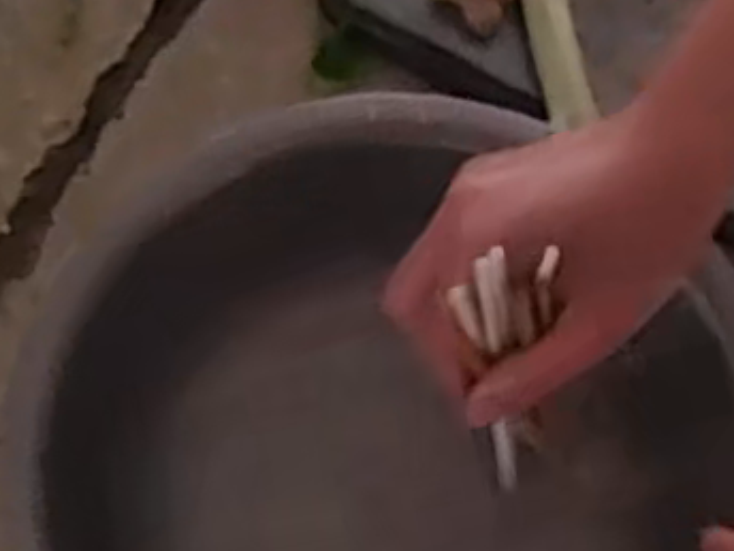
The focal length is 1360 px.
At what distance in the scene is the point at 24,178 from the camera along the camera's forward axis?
695mm

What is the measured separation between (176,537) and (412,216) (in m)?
0.184

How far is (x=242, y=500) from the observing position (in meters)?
0.612

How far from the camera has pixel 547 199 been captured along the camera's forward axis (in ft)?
1.529

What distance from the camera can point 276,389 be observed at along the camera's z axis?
0.630m

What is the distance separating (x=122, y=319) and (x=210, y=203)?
0.207 feet

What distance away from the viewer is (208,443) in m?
0.613

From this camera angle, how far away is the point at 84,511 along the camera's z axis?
56.8 cm

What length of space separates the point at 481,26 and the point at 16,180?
25.1 cm

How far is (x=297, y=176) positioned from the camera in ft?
1.988

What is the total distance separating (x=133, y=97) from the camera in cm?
70.6

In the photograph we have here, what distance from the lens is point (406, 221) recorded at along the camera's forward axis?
0.640 metres

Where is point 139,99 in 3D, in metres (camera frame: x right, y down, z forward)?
(-0.119, -0.091, 0.707)

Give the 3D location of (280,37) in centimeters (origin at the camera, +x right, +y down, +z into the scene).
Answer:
(-4.7, -12.7, 73.7)

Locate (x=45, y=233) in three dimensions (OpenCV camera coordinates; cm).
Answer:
(-16.3, -2.1, 68.2)

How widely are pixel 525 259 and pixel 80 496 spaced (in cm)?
23.2
